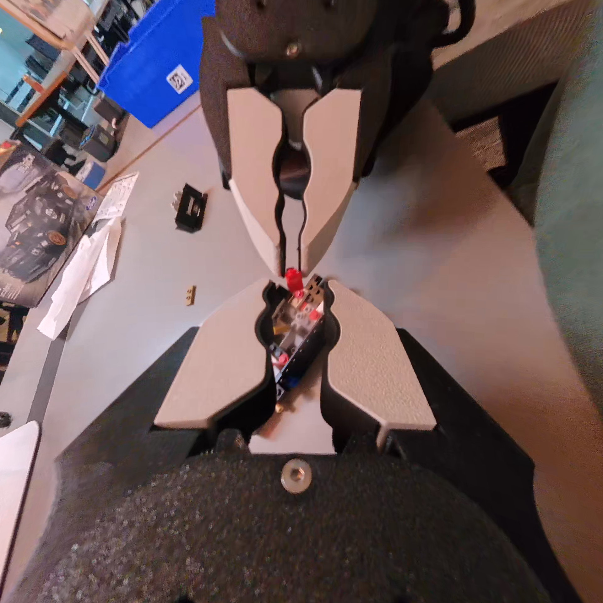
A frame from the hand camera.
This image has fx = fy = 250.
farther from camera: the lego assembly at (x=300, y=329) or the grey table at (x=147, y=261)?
the grey table

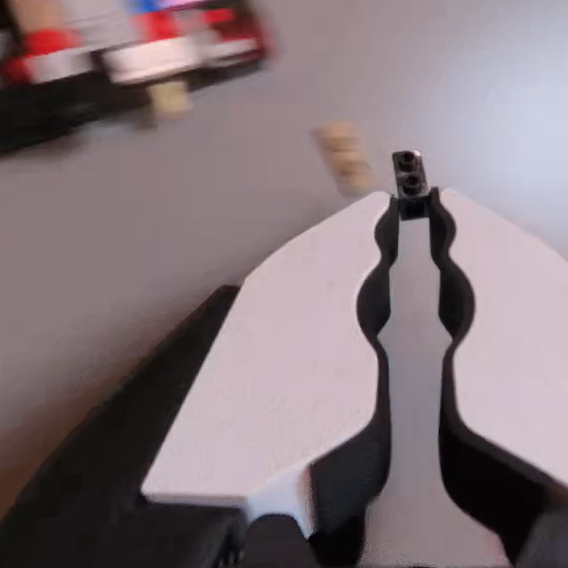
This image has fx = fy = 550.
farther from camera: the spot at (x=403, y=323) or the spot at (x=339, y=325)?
the spot at (x=403, y=323)

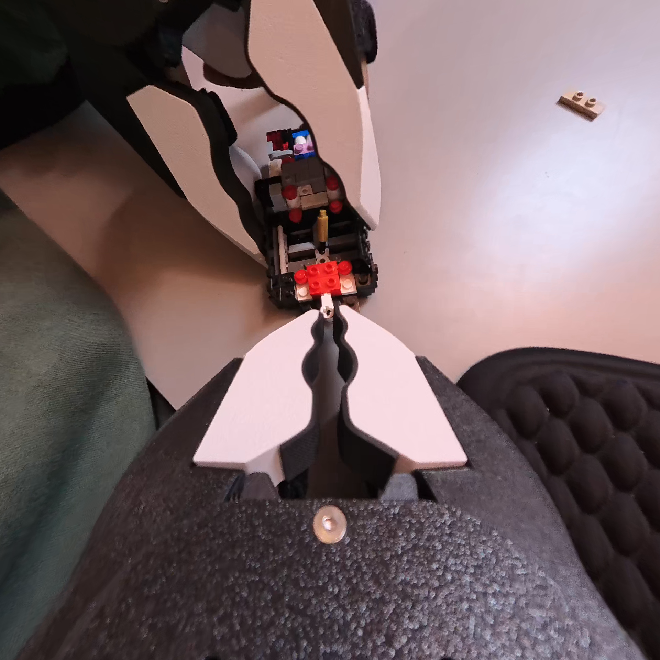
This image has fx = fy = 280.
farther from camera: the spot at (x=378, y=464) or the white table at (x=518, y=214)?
the white table at (x=518, y=214)

